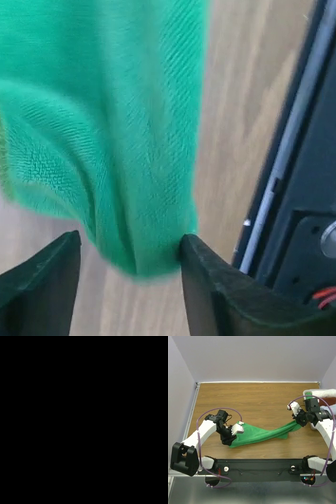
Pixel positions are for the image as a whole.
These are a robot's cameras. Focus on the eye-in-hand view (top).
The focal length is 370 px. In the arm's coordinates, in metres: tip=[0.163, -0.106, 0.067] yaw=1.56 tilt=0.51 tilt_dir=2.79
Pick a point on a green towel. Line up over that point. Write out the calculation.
Green towel: pixel (28, 79)
Where the gripper would land: (124, 222)
Offset right in the picture ~ -0.038 m
Offset up in the picture ~ 0.057 m
Picture right, in the arm's axes = (cos(yaw), sin(yaw)) = (cos(1.56), sin(1.56)) = (0.011, 1.000)
Picture up, in the arm's axes = (-sin(yaw), cos(yaw)) = (-1.000, 0.011)
Move = offset right * picture right + offset up * picture up = -0.038 * (0.011, 1.000) + 0.057 * (-1.000, 0.011) = (-0.057, -0.037) m
New position = tip + move = (0.163, -0.106) + (-0.057, -0.037) = (0.106, -0.143) m
Length of the move = sqrt((-0.057)**2 + (-0.037)**2) = 0.068 m
Lined up before the move (within 0.02 m)? 0.068 >= 0.02, so no
